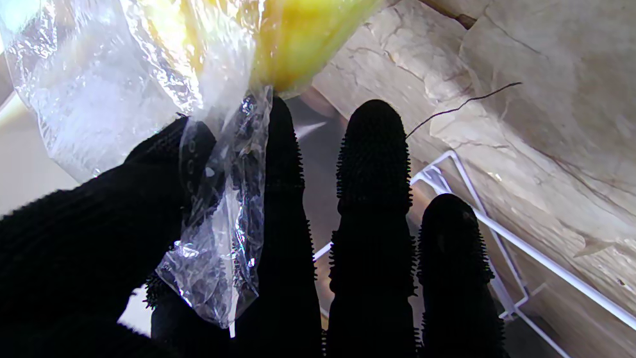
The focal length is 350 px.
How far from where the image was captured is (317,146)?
59.7cm

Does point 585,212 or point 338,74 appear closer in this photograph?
point 585,212

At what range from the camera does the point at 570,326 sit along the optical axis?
1.209 feet

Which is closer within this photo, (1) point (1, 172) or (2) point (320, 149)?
(2) point (320, 149)

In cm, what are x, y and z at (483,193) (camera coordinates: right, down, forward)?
(13.6, 1.2, 29.9)

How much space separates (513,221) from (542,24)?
0.637 ft

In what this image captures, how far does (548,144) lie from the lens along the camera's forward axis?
0.170 m

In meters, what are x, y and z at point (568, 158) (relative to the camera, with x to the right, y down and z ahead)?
(0.112, -0.009, 0.165)

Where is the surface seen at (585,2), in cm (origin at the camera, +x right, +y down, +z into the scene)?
(7.8, -5.2, 11.0)

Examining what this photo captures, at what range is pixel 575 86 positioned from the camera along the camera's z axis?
0.440 ft

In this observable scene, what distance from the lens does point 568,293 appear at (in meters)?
0.316

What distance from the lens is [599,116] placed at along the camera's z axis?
5.28 inches

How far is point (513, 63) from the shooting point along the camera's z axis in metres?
0.152

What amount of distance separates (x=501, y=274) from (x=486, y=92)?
0.296 metres

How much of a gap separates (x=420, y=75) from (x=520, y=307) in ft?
1.111

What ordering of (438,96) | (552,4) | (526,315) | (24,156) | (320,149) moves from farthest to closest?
(24,156) > (320,149) > (526,315) > (438,96) > (552,4)

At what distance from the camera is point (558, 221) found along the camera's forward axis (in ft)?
0.703

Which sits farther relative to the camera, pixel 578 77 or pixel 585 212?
pixel 585 212

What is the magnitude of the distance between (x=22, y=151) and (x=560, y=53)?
39.50 inches

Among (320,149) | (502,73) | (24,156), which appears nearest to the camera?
(502,73)

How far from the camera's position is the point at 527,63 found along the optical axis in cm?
14.6

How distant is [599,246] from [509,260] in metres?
0.195

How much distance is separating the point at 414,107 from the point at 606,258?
158mm
